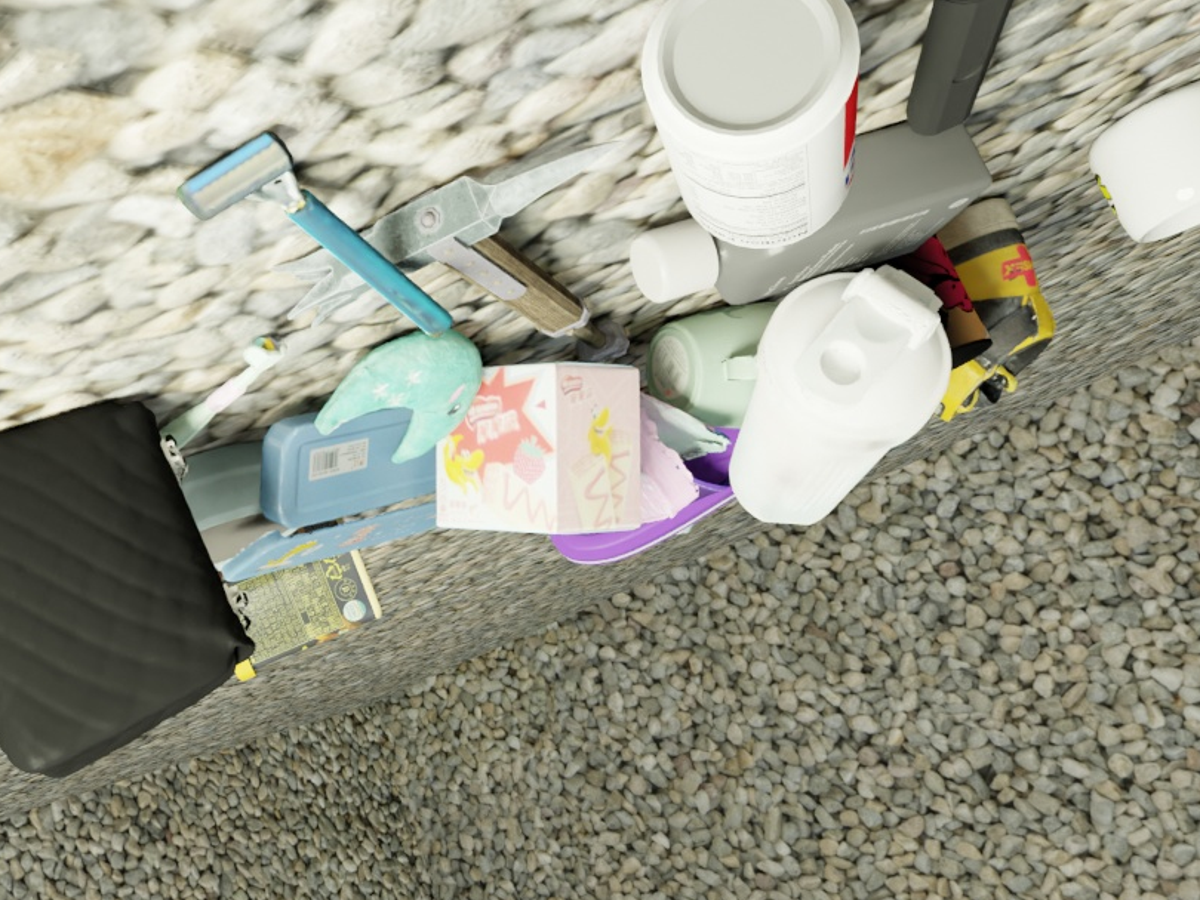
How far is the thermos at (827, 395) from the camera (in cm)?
76.8
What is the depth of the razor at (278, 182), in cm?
50.7
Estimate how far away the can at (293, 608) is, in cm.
92.2
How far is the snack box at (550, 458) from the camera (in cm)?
78.2
